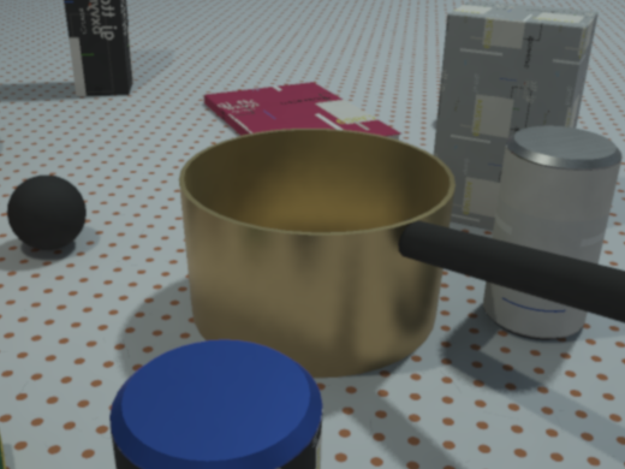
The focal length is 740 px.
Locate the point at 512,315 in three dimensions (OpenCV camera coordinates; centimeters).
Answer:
(12.6, 5.1, 46.9)

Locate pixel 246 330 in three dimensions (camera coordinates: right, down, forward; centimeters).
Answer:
(-3.8, 5.5, 43.0)

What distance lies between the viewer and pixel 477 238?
370 mm

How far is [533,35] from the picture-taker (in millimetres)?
535

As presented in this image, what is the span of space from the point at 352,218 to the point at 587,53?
0.21m

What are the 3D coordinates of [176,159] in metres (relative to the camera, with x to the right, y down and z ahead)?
(-0.136, -0.075, 0.740)

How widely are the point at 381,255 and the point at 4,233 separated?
339mm

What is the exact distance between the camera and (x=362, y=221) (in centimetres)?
55.8

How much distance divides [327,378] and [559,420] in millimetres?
130

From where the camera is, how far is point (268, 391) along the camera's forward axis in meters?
0.23

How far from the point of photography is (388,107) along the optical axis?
903mm

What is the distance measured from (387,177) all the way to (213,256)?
16.5 centimetres

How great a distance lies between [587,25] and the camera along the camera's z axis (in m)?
0.52

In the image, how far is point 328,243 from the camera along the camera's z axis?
391 millimetres

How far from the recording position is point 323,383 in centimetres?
43.0

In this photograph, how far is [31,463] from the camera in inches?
14.51

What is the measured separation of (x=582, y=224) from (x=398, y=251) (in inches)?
4.43
